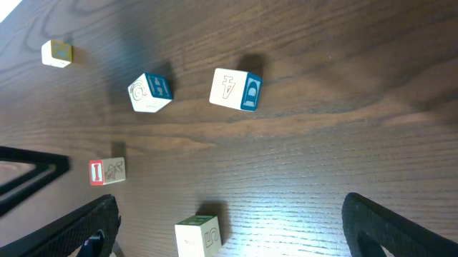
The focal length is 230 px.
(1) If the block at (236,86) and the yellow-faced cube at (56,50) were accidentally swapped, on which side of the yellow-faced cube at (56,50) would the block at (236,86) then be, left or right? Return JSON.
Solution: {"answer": "left"}
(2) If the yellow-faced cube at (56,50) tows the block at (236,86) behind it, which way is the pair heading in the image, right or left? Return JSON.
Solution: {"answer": "left"}
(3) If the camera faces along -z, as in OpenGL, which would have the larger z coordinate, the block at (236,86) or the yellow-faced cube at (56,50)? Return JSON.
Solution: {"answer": "the block"}
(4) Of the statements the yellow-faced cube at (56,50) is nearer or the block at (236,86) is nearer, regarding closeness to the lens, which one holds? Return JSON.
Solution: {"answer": "the block is nearer"}
